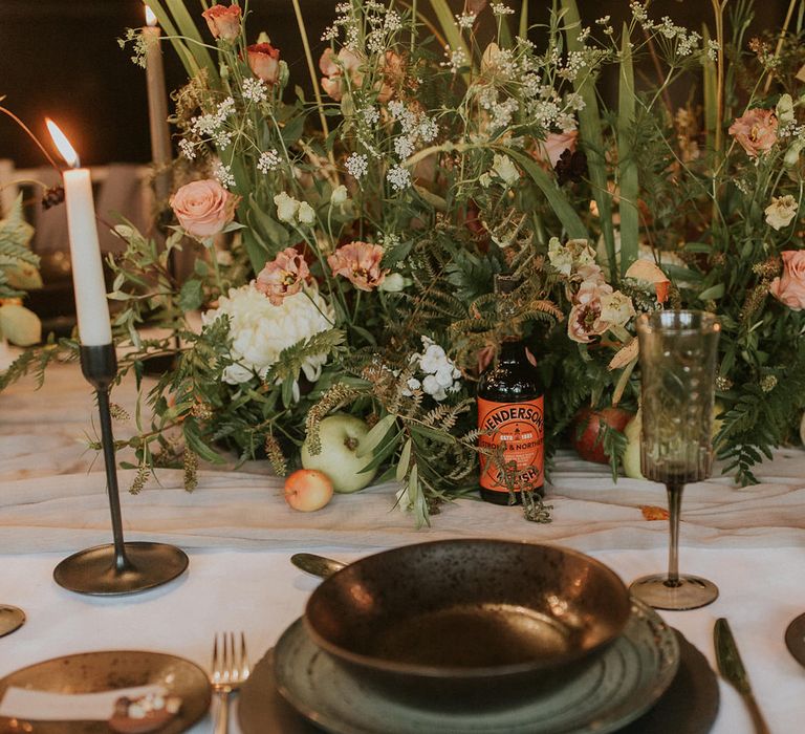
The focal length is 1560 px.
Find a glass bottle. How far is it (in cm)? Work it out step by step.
Position in the image: (512, 412)
Opposite edges: (507, 276), (516, 502)
Span in the image = √((516 - 507)² + (502 - 276)²) = 226 px
Real span ≈ 20.0 cm
Distance from the camera = focal length · real span / span in the image = 1560 · 20.0 / 226 = 138.1 cm
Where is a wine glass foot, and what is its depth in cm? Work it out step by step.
Position in the image: (674, 591)
Opposite edges: (629, 589), (717, 594)
Span in the image = √((717 - 629)² + (594 - 589)²) = 88 px
Real span ≈ 6.7 cm
Distance from the camera = focal length · real span / span in the image = 1560 · 6.7 / 88 = 118.8 cm
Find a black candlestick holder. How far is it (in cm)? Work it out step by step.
Position in the image: (118, 554)
Opposite edges: (98, 346), (123, 594)
Span in the image = √((123 - 98)² + (594 - 346)²) = 249 px
Real span ≈ 19.8 cm
Distance from the camera = focal length · real span / span in the image = 1560 · 19.8 / 249 = 124.0 cm
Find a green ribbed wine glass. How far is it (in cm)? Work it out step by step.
Position in the image: (676, 434)
Opposite edges: (674, 608), (680, 310)
Span in the image = √((680 - 674)² + (608 - 310)²) = 298 px
Real span ≈ 21.5 cm
Distance from the camera = focal length · real span / span in the image = 1560 · 21.5 / 298 = 112.6 cm
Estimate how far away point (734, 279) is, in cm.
149.8
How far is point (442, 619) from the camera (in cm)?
105.8
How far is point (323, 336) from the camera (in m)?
1.434
